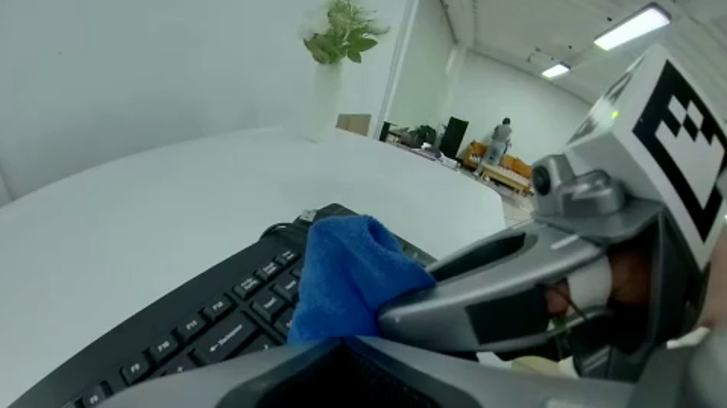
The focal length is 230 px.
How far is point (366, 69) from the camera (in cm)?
118.9
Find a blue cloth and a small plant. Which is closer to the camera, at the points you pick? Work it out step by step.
Blue cloth: pixel (354, 270), depth ≈ 11.1 cm
Small plant: pixel (340, 28), depth ≈ 34.4 cm
Compare the depths: 11.1 < 34.4
Closer: blue cloth
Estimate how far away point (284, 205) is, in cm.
27.9
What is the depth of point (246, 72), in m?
0.585
